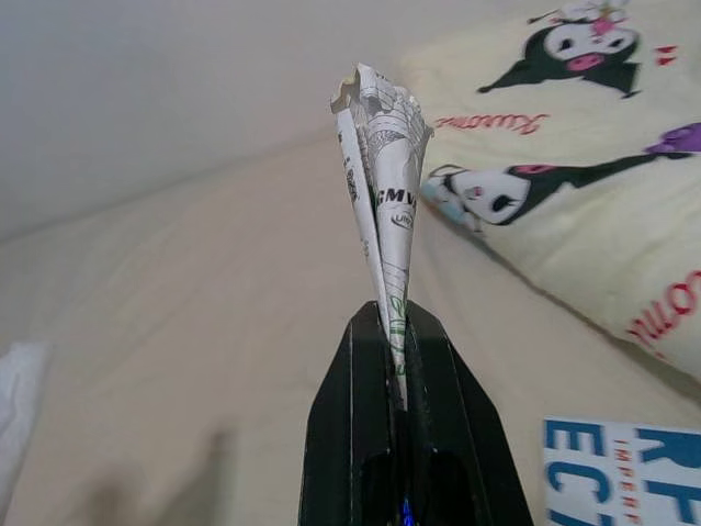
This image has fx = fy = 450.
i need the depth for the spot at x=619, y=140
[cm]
48.4 cm

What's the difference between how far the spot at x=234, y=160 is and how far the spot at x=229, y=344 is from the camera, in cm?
35.4 cm

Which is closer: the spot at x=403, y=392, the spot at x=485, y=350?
the spot at x=403, y=392

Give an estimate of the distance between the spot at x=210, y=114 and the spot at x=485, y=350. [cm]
69.9 cm

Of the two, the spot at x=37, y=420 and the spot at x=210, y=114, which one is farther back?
the spot at x=210, y=114

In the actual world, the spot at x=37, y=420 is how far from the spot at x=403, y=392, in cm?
70.3 cm

